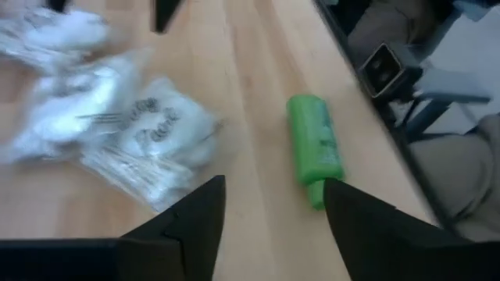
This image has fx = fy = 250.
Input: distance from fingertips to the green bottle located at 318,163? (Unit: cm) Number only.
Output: 8.5
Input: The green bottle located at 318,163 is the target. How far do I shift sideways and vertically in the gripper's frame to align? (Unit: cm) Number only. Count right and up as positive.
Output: 3.8, -2.2
